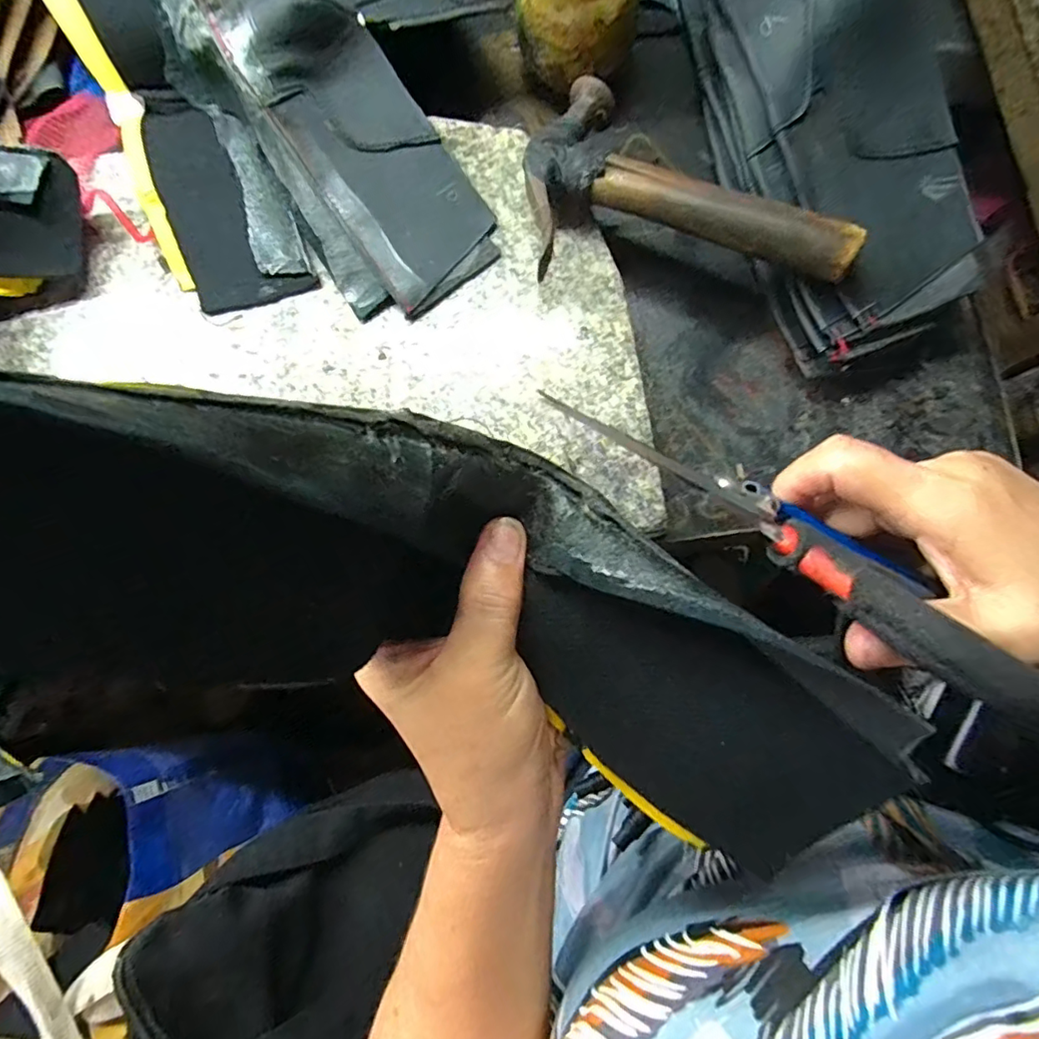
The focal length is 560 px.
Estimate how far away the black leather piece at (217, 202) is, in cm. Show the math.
Edge pixels: (148, 90), (286, 298)
Actual size parallel to the image plane: about 14.6 cm
Size in pixels = sqrt((286 - 148)^2 + (298 - 90)^2) = 250 px
Distance = focal length * actual size / size in pixels = 560 * 14.6 / 250 = 32.7 cm
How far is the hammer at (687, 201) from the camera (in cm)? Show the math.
Edge pixels: (550, 120), (837, 281)
Actual size parallel to the image plane: about 18.1 cm
Size in pixels = sqrt((837 - 550)^2 + (281 - 120)^2) = 329 px
Distance = focal length * actual size / size in pixels = 560 * 18.1 / 329 = 30.8 cm
